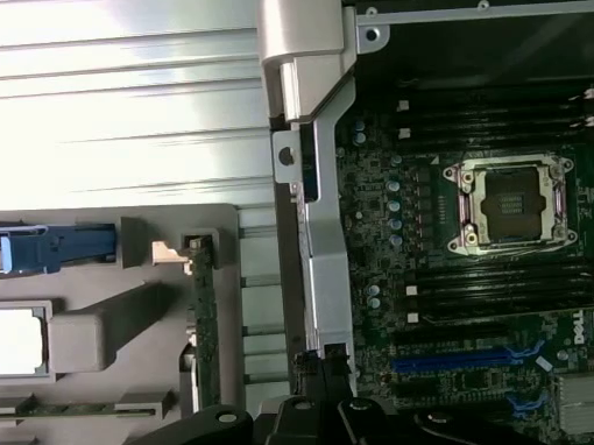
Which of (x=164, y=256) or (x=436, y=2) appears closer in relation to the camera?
(x=436, y=2)

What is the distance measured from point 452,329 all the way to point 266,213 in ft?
0.56

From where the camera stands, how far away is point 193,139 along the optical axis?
0.37m

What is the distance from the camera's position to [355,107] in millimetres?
348

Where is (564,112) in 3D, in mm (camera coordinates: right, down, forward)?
(204, -84, 349)

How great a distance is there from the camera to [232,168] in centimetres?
36.8

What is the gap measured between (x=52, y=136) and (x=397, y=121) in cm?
27.3

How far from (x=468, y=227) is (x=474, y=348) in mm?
94

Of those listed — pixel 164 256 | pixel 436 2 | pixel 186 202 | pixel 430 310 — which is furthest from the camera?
pixel 186 202

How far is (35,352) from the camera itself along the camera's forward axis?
34.3cm

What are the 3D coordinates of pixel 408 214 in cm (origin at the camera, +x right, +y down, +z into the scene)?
(8.4, -0.6, 34.9)

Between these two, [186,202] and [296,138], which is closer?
[296,138]

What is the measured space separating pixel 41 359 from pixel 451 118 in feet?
1.19

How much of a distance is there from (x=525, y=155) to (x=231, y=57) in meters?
0.24

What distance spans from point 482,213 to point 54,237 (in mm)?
290

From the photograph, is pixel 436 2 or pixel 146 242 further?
pixel 146 242

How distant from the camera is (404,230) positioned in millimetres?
349

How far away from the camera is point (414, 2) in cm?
20.2

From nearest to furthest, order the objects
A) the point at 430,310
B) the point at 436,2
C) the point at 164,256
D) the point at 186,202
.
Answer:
the point at 436,2 → the point at 164,256 → the point at 430,310 → the point at 186,202

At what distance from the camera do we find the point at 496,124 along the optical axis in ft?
1.15

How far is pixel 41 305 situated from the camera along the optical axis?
13.67 inches

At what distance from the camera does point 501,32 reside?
0.23m

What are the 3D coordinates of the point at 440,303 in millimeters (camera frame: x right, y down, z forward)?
(109, 62, 347)
